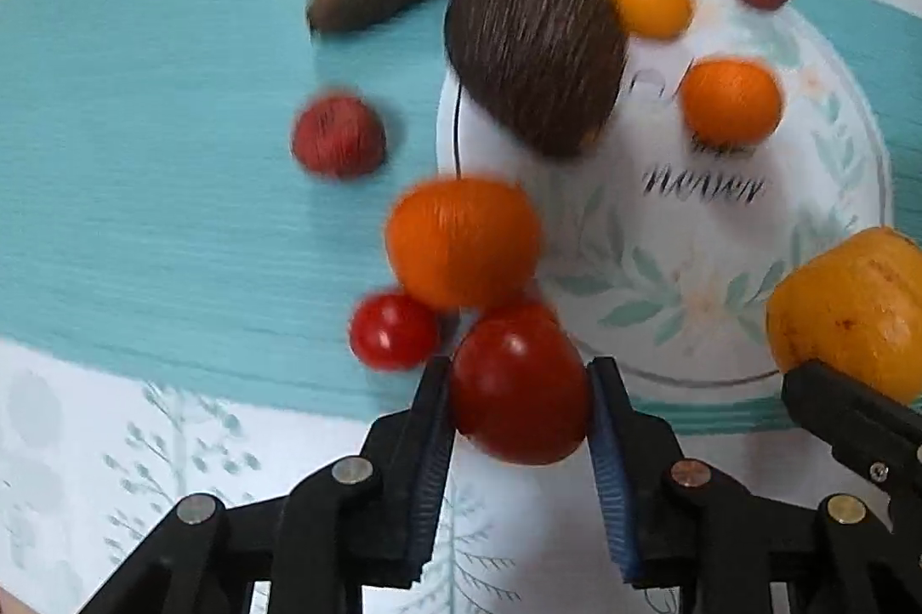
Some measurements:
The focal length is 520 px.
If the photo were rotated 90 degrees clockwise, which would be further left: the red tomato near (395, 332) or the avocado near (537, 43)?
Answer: the red tomato
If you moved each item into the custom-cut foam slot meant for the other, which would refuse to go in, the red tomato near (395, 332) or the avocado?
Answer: the avocado
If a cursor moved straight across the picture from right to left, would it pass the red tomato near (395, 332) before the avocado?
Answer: no
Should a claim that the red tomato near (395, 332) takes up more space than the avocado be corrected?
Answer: yes
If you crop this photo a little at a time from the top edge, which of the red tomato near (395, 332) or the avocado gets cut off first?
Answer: the avocado
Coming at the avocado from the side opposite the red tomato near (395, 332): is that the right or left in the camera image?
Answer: right
